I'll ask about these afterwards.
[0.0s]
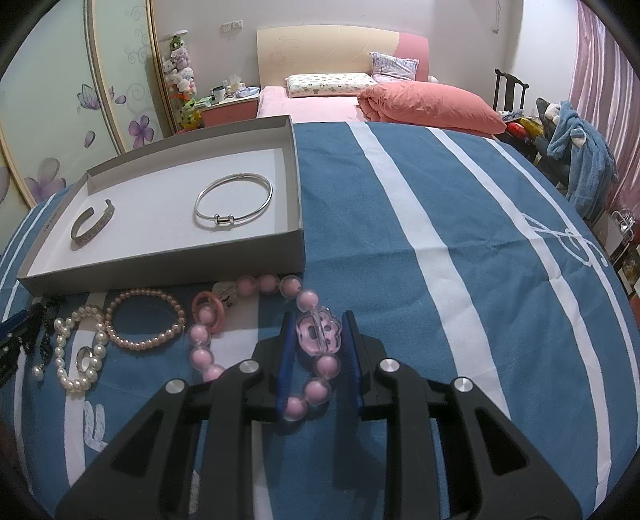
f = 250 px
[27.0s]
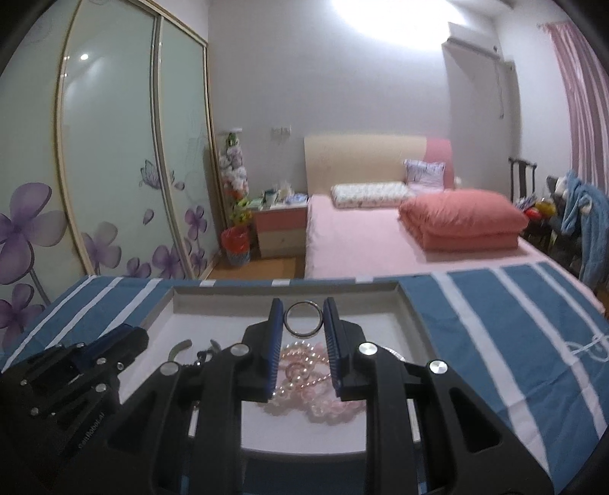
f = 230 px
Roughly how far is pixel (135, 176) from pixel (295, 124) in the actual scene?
Roughly 148.0 centimeters.
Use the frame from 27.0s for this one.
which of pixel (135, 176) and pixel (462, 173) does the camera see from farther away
Pixel (462, 173).
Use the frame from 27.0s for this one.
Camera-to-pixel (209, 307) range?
Roughly 31.0 centimeters.
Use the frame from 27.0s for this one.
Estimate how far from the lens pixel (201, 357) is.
Roughly 22.6 centimeters.
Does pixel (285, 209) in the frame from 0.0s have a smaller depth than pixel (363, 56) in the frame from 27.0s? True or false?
True.
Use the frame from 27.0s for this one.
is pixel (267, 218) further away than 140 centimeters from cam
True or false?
True.
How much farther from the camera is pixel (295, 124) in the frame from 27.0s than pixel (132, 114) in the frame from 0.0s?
85.6 centimeters.
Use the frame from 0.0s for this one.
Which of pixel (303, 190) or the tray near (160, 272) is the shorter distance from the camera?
The tray near (160, 272).
